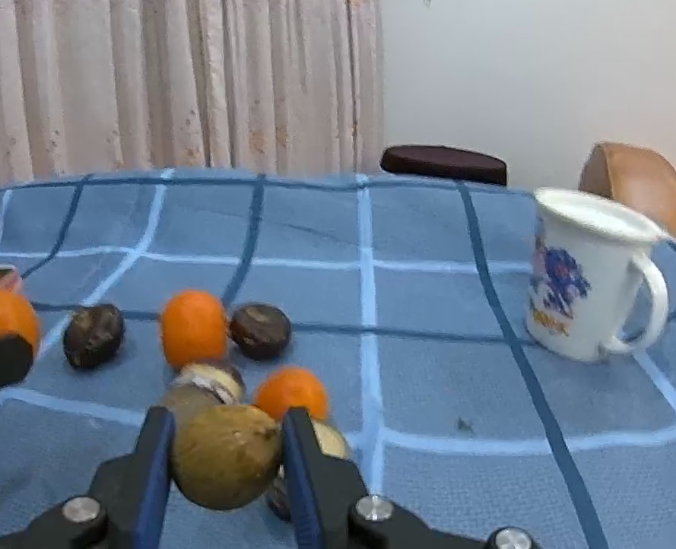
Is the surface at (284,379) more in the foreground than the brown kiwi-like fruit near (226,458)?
No.
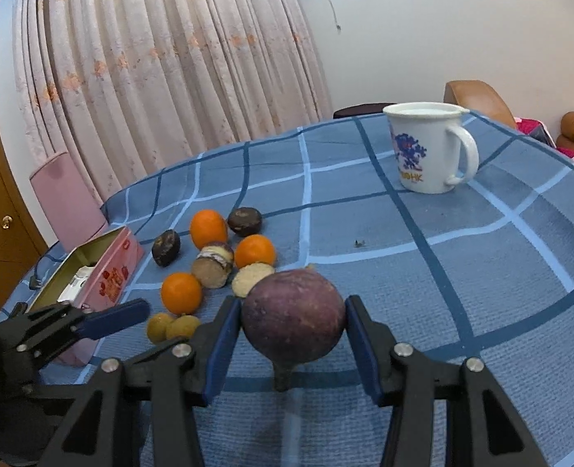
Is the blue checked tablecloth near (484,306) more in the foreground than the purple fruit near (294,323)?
No.
